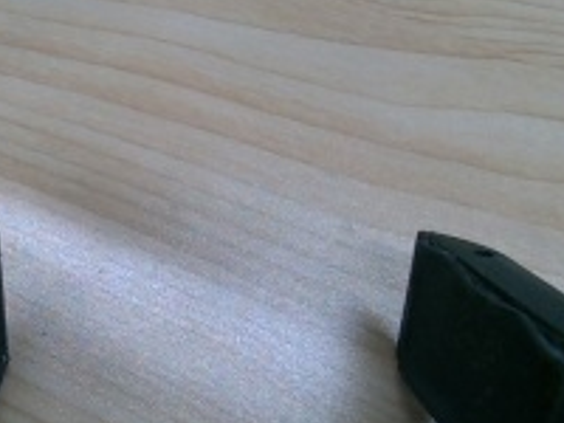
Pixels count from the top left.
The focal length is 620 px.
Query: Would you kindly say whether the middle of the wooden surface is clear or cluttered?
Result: Clear, with nothing on it
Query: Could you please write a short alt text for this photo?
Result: A pale wood-grain surface seen up close, with dark gripper parts at the lower edges.
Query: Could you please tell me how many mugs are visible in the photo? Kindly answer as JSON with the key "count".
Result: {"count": 0}
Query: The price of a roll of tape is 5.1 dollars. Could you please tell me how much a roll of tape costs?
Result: 5.1 dollars
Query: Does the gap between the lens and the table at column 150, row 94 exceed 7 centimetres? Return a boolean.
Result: true
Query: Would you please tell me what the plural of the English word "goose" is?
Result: The plural of "goose" is "geese".
